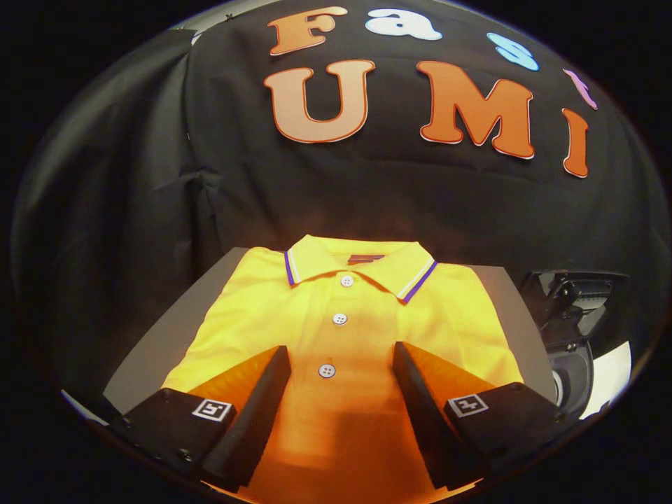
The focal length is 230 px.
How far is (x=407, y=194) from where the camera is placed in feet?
1.968

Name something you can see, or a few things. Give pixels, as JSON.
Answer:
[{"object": "yellow polo shirt", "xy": [342, 316]}, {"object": "washing machine", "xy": [577, 336]}, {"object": "grey table", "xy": [167, 330]}]

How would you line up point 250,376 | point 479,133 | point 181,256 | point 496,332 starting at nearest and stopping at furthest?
point 250,376
point 496,332
point 479,133
point 181,256

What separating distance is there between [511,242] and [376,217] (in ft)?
1.598

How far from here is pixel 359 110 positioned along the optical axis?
48.2 centimetres

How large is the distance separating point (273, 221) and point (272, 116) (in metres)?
0.407

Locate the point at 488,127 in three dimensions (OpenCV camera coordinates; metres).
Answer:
(0.416, -0.398, 0.414)

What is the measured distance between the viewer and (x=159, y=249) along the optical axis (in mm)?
510

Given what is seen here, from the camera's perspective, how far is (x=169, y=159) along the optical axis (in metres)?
0.474

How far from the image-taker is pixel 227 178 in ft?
2.125

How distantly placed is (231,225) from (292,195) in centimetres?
25.9

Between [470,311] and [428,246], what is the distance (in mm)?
518

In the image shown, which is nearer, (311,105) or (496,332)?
(496,332)

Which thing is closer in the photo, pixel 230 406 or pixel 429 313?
pixel 230 406

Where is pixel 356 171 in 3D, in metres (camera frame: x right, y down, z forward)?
(0.057, -0.258, 0.595)

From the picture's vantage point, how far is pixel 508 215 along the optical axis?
1.801 feet

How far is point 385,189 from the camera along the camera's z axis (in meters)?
0.607

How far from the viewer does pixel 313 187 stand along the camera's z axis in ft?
2.140
